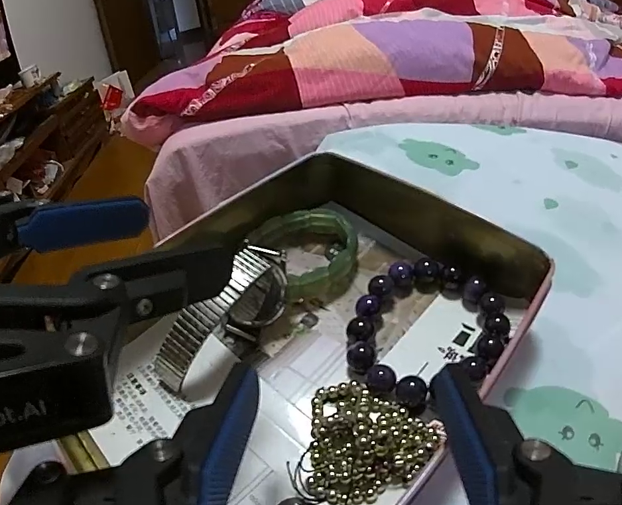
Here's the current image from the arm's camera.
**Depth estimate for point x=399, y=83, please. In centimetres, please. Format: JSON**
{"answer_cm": 75.7}

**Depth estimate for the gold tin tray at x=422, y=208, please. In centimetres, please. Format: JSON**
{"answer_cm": 20.5}

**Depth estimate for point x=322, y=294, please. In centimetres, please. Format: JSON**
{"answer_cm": 20.6}

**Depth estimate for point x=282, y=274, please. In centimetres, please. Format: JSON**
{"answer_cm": 18.8}

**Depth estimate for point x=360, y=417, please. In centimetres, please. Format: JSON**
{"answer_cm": 14.9}

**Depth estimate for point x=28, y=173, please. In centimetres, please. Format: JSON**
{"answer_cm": 145.9}

